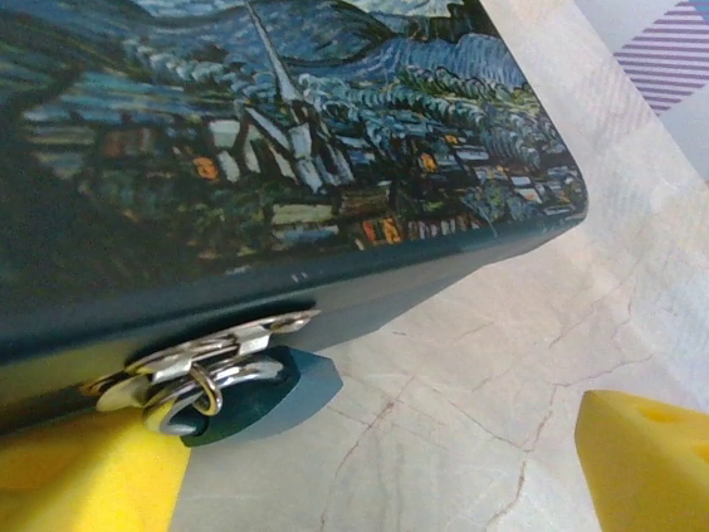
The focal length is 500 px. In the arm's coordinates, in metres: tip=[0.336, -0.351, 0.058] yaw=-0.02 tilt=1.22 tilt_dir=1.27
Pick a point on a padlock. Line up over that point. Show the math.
Padlock: at (254, 391)
Going straight down, the gripper lands at: (287, 460)
Error right in the image ≈ -0.023 m
Error up in the image ≈ 0.003 m
Image right, in the arm's axes = (cos(yaw), sin(yaw)) = (cos(-0.02), sin(-0.02)) = (1.000, -0.020)
Image up, in the arm's axes = (-sin(yaw), cos(yaw)) = (0.020, 1.000)
Move = error right × image right + error up × image up = -0.023 × (1.000, -0.020) + 0.003 × (0.020, 1.000) = (-0.023, 0.003) m
Target = tip + move = (0.336, -0.351) + (-0.023, 0.003) = (0.313, -0.348) m
Distance to move = √((-0.023)² + 0.003²) = 0.023 m
Lined up already (within 0.02 m)? 0.023 ≥ 0.02, so no
